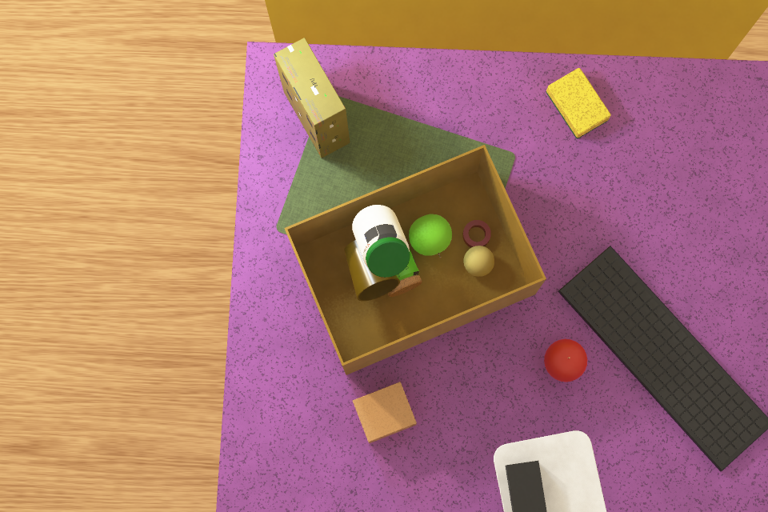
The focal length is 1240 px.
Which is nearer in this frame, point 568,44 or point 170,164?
point 568,44

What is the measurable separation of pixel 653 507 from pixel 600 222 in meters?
0.53

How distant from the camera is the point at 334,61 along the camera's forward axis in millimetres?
2379

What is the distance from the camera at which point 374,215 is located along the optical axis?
2.12 metres

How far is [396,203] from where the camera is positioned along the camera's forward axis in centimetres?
230.1

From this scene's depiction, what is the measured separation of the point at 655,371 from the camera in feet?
7.36

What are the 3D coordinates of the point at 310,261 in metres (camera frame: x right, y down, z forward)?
(-0.136, 0.010, 2.299)

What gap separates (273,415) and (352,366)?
0.20m

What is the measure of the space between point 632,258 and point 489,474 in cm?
48.1

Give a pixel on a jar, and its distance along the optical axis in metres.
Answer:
[381,241], 2.066 metres

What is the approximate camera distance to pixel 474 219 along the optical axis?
2.31 m

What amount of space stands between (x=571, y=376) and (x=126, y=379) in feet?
4.61

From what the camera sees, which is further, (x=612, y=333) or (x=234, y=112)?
(x=234, y=112)

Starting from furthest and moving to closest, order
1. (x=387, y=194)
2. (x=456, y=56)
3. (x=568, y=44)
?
(x=568, y=44) > (x=456, y=56) > (x=387, y=194)

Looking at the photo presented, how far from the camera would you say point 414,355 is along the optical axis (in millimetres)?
2270

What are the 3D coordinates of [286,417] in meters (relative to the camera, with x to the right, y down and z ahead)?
(-0.179, 0.294, 2.251)

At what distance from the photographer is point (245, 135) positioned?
235.2 cm

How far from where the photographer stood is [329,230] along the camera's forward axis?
227.9cm
